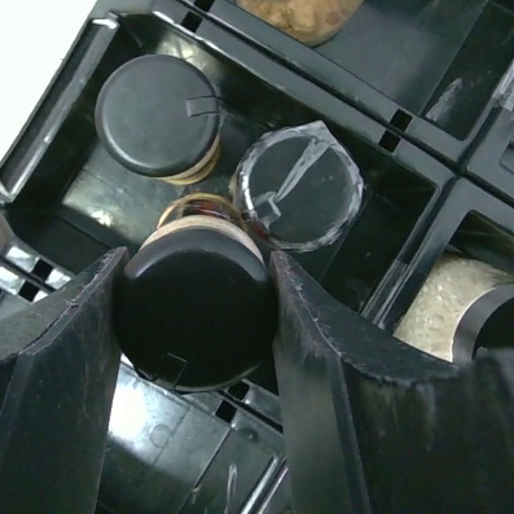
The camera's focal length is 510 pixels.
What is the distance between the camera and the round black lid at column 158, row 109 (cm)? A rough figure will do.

17 cm

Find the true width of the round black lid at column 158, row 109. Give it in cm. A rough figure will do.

4 cm

